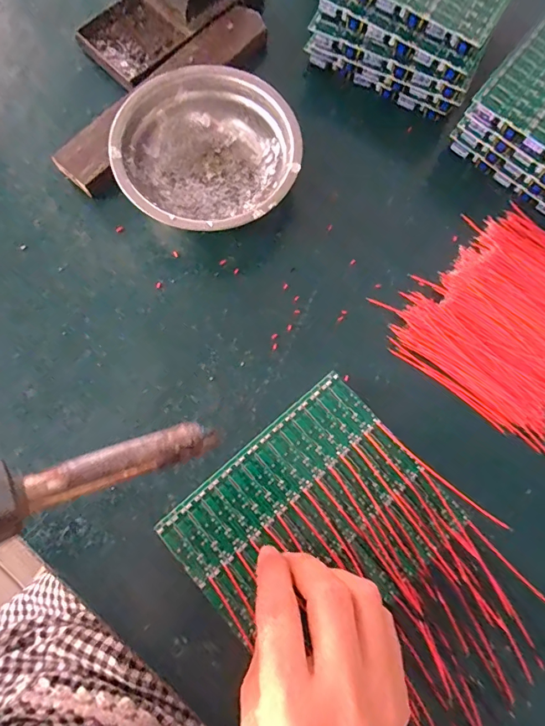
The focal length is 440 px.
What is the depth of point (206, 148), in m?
0.298
